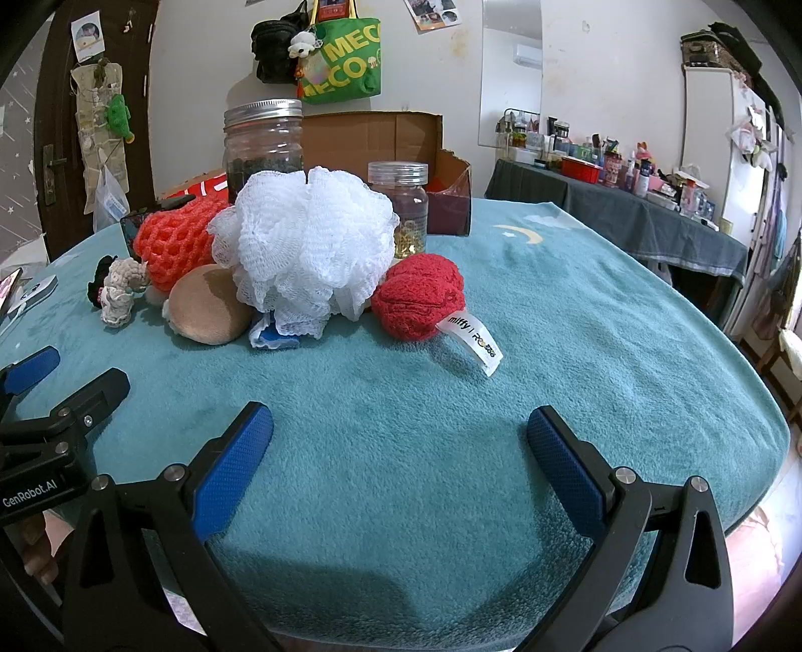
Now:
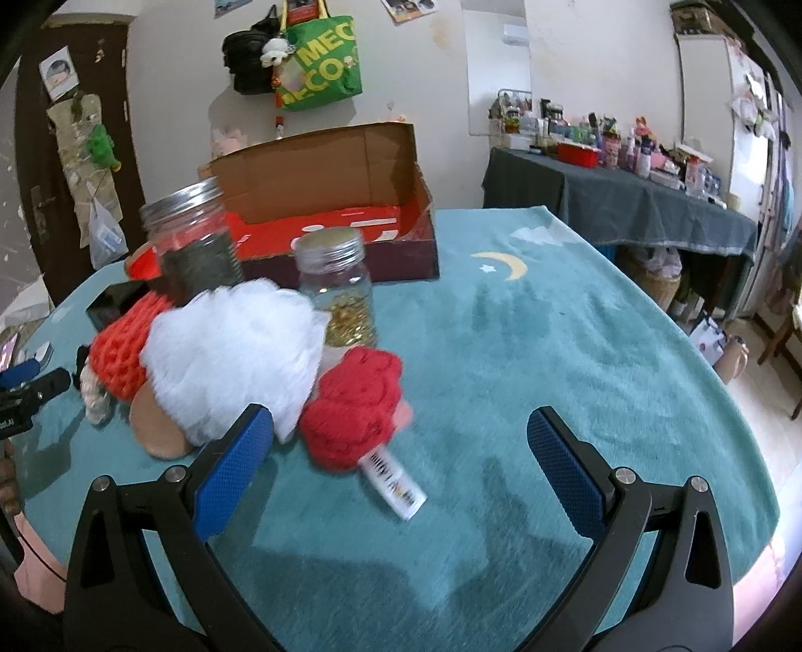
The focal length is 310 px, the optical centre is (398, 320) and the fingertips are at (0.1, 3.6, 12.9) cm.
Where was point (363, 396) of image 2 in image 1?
[438, 272]
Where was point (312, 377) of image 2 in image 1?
[389, 260]
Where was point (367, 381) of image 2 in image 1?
[440, 264]
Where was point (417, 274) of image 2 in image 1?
[449, 229]
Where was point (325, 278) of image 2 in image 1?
[392, 192]
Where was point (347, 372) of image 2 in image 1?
[418, 259]
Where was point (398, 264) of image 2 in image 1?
[436, 215]
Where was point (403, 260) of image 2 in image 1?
[440, 212]
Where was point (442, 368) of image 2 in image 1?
[486, 285]
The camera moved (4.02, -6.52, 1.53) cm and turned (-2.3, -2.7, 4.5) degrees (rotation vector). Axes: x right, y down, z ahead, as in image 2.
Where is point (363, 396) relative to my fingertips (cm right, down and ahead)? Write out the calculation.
Same point in image 1: (438, 272)
Lens distortion: small
With the camera's turn undone = (438, 272) rotated by (2.3, 2.7, -4.5) degrees = (449, 255)
Disparity in y = 255 - 396 = -141 px
Pixels from centre = 255 - 320 = -65 px
Depth = (focal length · move down - pixels from centre · move ahead) / disparity = (310 · (-6.52) - (-65) · 1.53) / (-141) = (-2021.2 - (-99.45)) / (-141) = -1921.75 / (-141) = 13.6 cm
Right of the camera = (x - centre x) · depth / focal length = (363 - 398) · 13.6 / 310 = -1.5 cm
Down from the camera = (y - centre y) · depth / focal length = (396 - 320) · 13.6 / 310 = 3.3 cm
Offset = (right, down, depth) - fingertips = (-1.5, 3.3, 13.6) - (0.1, 3.6, 12.9) = (-1.6, -0.3, 0.7) cm
Between the fingers? maybe
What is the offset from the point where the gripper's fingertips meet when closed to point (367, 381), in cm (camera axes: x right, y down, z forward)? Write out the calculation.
Same point in image 1: (440, 264)
Lens distortion: small
With the camera's turn undone = (440, 264) rotated by (2.3, 2.7, -4.5) degrees = (450, 247)
Disparity in y = 247 - 381 = -134 px
Pixels from centre = 247 - 320 = -73 px
Depth = (focal length · move down - pixels from centre · move ahead) / disparity = (310 · (-6.52) - (-73) · 1.53) / (-134) = (-2021.2 - (-111.69)) / (-134) = -1909.51 / (-134) = 14.3 cm
Right of the camera = (x - centre x) · depth / focal length = (367 - 398) · 14.3 / 310 = -1.4 cm
Down from the camera = (y - centre y) · depth / focal length = (381 - 320) · 14.3 / 310 = 2.8 cm
Offset = (right, down, depth) - fingertips = (-1.4, 2.8, 14.3) - (0.1, 3.6, 12.9) = (-1.5, -0.8, 1.4) cm
Between the fingers? no
